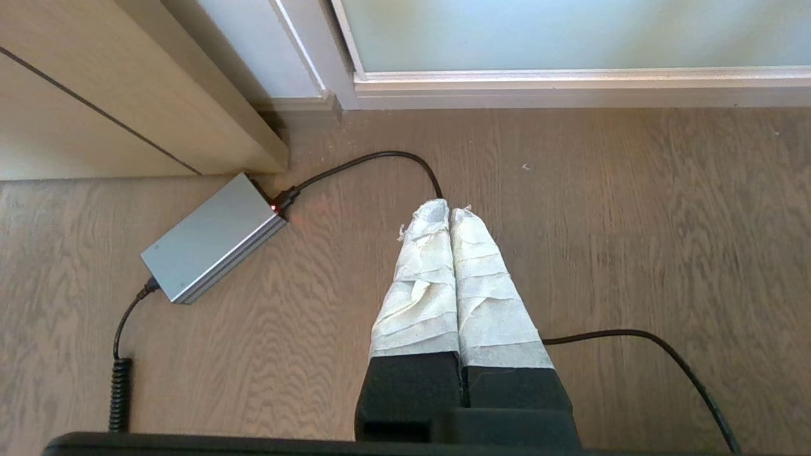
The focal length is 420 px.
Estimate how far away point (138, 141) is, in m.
0.60
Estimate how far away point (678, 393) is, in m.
0.61
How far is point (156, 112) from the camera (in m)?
0.52
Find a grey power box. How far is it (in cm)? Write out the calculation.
Position in the image: (232, 223)
Opposite edges: (159, 283), (265, 195)
Span in the image = sqrt((265 - 159)^2 + (283 - 195)^2) = 138 px
Physical span: about 21.9 cm
Distance from the camera = focal length * physical span / span in the image = 420 * 21.9 / 138 = 66.7 cm
